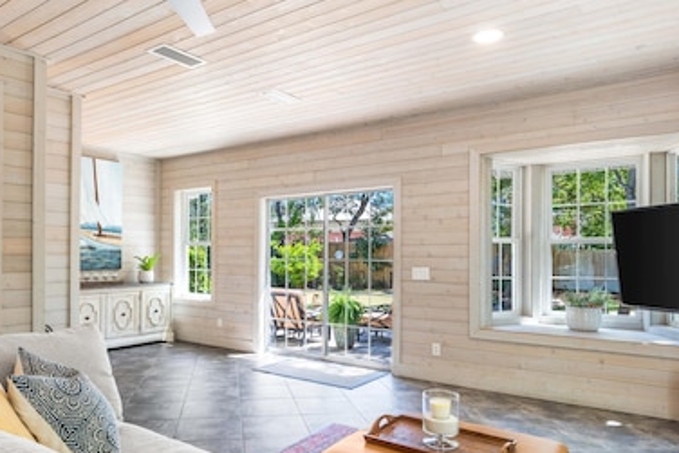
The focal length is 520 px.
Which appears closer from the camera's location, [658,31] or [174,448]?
[174,448]

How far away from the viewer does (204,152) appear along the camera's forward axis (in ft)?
22.3

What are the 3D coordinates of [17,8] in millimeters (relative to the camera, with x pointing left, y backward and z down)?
(1857, -2872, -1251)

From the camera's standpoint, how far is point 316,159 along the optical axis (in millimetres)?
5904

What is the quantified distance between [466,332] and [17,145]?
4.01m

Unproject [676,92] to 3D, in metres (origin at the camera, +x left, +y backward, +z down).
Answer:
(-2.44, -4.10, -0.97)

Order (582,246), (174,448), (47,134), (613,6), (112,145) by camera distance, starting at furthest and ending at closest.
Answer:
(112,145) > (582,246) > (47,134) > (613,6) > (174,448)

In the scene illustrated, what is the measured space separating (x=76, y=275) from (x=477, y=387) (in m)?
3.65

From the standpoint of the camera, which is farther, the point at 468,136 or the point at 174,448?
the point at 468,136

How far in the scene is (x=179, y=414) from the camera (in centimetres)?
376

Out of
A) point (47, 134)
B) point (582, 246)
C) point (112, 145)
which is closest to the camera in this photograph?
point (47, 134)

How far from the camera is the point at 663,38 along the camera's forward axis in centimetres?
356

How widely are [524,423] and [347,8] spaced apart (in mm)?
3074

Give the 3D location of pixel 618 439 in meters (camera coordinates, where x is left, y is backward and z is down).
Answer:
(-1.84, -3.55, 1.43)

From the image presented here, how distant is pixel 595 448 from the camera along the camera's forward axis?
3.38 metres

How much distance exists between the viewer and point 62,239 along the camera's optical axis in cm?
405

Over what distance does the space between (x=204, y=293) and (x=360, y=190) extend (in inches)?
111

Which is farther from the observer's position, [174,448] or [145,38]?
[145,38]

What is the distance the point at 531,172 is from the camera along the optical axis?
512 centimetres

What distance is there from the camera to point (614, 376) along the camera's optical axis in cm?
420

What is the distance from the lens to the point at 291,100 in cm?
465

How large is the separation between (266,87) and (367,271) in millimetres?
2330

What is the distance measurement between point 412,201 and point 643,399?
250 cm
